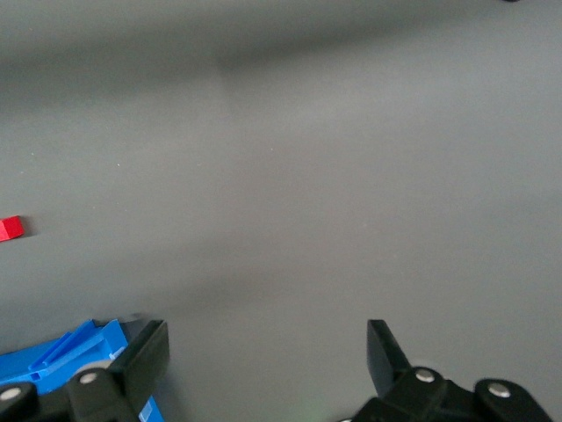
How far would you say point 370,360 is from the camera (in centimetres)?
14.4

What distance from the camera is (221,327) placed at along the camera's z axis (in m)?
0.67

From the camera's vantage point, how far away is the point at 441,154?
0.60 metres

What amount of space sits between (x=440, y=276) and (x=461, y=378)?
0.24 m

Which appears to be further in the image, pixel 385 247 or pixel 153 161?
pixel 385 247

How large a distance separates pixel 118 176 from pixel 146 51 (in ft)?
0.71

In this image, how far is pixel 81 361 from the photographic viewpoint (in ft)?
2.14

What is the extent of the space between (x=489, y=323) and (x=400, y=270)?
8.93 inches

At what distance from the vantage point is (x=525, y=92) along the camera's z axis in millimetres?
584

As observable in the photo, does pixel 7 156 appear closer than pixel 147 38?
No

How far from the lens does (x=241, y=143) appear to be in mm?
593

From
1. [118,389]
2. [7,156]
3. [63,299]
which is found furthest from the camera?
[63,299]

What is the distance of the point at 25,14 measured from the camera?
541 mm

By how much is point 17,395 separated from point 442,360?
77.2cm

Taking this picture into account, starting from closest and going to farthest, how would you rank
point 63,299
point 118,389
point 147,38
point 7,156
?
point 118,389
point 147,38
point 7,156
point 63,299

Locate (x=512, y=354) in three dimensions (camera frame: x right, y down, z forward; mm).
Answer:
(478, 297, 702)

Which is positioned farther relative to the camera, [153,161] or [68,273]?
[68,273]

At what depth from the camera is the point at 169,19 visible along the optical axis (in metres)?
0.55

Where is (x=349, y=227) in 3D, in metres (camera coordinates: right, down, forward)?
(0.124, 0.028, 0.632)

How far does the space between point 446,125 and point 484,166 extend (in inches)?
4.17

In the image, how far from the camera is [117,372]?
0.375 ft

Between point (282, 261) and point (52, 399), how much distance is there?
54.7 cm

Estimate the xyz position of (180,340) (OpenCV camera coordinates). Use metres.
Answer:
(-0.207, 0.257, 0.679)
